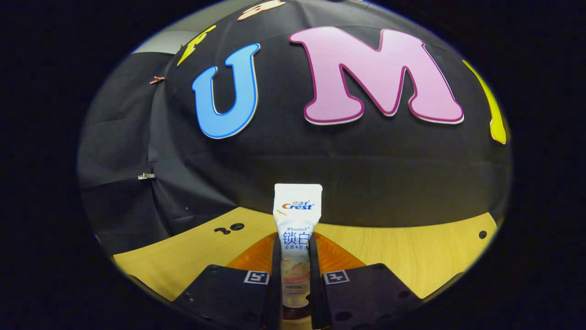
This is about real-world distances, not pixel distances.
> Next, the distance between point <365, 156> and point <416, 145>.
12.5 cm
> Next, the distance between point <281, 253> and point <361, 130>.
28.0 cm
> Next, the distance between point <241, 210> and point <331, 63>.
64.4 cm
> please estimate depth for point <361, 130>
27.1 cm
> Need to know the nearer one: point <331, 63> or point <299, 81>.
point <331, 63>
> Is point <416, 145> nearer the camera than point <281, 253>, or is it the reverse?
point <281, 253>
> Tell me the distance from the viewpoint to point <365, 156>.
29.1 cm
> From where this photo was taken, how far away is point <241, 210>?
57.4 cm
